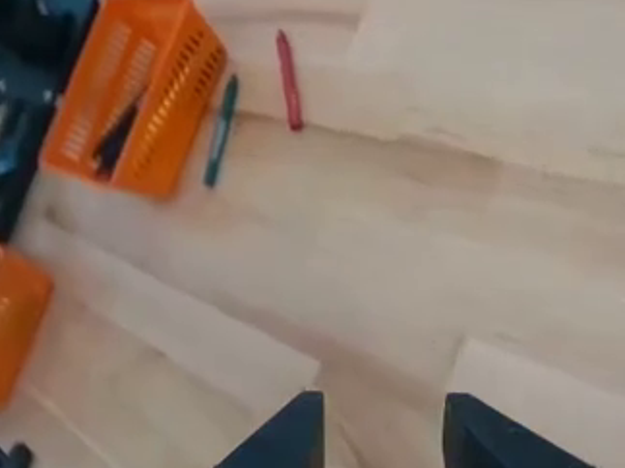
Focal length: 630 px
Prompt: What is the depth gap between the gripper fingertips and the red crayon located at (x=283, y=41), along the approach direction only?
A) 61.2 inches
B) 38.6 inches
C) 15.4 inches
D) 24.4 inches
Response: C)

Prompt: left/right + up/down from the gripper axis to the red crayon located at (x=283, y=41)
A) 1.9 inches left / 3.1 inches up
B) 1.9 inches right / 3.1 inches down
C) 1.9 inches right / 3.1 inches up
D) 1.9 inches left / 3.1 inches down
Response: A)

